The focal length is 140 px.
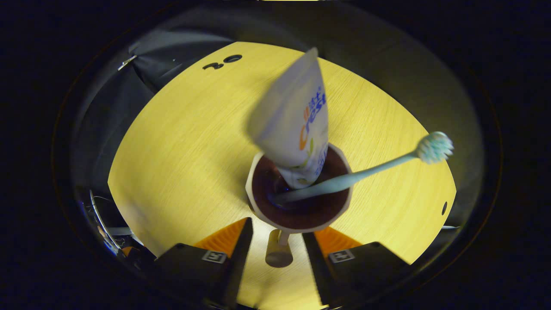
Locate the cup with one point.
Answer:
(298, 215)

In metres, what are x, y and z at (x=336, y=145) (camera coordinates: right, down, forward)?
(0.098, -0.024, 0.207)

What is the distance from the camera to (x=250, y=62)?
0.884 feet

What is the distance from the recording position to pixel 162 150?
0.713 ft

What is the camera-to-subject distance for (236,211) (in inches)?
7.35

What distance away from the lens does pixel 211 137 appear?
0.713 feet

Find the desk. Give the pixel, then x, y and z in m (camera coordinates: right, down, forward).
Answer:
(172, 129), at (-0.221, -0.071, 0.227)

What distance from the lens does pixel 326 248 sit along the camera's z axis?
7.5 cm

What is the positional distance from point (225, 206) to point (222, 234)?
0.10m

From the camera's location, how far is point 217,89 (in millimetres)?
247

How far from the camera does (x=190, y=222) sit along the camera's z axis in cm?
18.2

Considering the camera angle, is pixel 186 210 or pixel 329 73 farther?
pixel 329 73

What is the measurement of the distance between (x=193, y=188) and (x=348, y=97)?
351 millimetres

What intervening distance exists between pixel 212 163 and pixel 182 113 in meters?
0.16

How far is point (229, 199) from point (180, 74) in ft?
1.51

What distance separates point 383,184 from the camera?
0.608ft

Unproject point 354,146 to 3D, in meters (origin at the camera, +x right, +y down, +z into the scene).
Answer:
(0.131, -0.024, 0.205)

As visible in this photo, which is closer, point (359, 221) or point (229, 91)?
point (359, 221)

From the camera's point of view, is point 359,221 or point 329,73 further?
point 329,73
